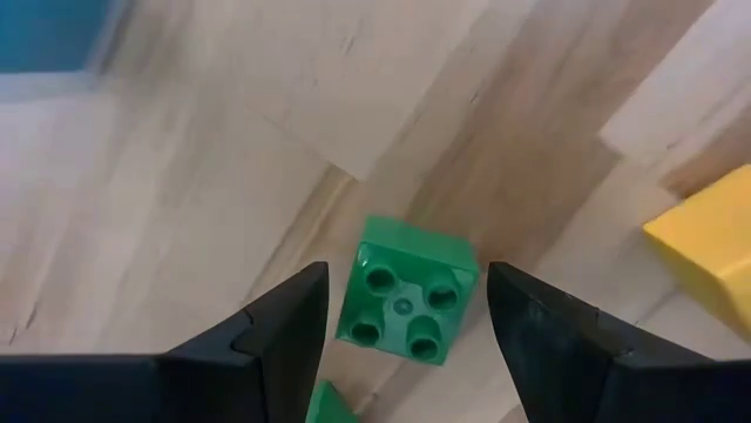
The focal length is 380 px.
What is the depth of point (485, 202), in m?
0.111
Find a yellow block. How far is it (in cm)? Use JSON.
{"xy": [699, 234], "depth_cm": 8.8}
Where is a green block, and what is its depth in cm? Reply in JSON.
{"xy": [415, 269], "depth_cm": 9.4}
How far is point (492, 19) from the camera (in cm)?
9.5
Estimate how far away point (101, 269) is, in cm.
13.1
